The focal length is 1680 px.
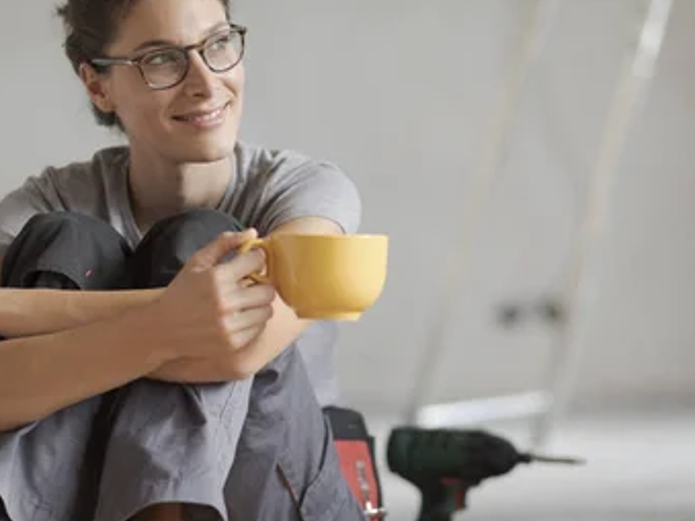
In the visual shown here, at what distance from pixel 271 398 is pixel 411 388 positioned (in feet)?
13.8

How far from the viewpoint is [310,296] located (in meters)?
1.62

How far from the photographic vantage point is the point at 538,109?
6127 mm

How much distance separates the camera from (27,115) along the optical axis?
5.86m

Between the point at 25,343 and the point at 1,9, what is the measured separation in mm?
4340

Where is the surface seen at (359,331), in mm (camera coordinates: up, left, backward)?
(-253, -44, -6011)

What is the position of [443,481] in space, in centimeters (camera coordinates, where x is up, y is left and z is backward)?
(-33, -14, -249)

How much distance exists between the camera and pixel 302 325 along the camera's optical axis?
5.81 feet

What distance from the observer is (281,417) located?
1790 millimetres

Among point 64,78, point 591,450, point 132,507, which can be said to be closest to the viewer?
point 132,507

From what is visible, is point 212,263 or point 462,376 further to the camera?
point 462,376

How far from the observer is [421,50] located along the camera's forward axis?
19.9ft

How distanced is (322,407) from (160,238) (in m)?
0.47

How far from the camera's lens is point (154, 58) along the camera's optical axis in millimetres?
1912

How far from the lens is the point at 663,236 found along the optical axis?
20.4 feet

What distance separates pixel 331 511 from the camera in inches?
73.3

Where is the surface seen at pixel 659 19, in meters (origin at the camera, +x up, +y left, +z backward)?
(0.83, -1.07, -5.80)

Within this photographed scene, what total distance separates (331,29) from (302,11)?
0.12 meters

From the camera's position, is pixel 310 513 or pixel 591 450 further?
pixel 591 450

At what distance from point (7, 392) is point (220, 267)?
0.26 metres

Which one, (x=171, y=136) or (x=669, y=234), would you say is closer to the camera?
(x=171, y=136)

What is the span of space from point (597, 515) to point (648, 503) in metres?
0.21

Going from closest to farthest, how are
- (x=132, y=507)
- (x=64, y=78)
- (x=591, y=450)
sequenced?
(x=132, y=507) < (x=591, y=450) < (x=64, y=78)
